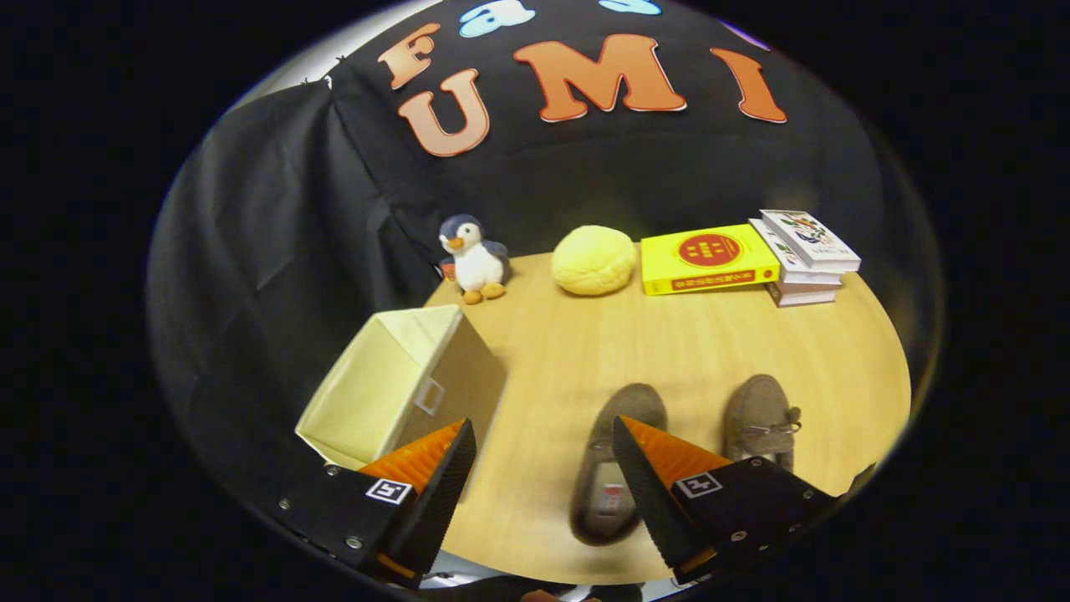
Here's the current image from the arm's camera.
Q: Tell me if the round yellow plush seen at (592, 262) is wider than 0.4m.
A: no
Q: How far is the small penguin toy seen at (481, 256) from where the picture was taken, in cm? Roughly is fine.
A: roughly 60cm
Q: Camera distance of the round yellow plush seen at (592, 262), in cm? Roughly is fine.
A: roughly 48cm
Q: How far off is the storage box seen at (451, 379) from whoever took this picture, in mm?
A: roughly 298mm
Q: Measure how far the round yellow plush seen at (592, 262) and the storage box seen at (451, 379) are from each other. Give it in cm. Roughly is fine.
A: roughly 33cm
